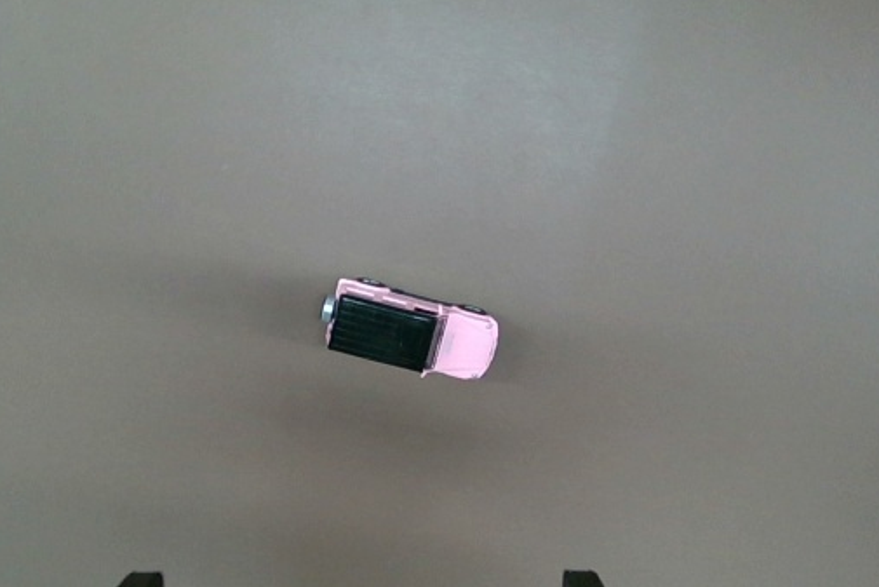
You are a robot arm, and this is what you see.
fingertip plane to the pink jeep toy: 12 inches
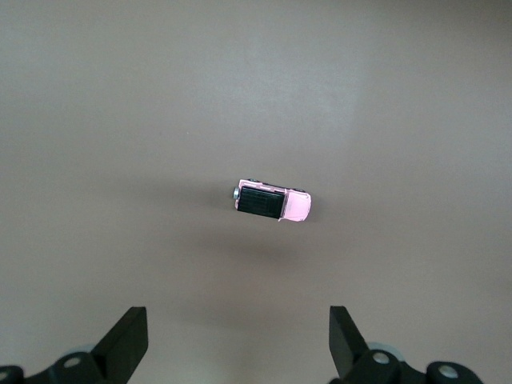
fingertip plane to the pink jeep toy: 13 inches
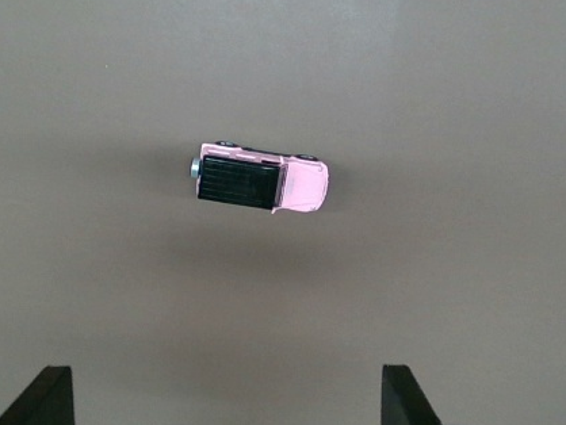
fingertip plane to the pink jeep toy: 13 inches
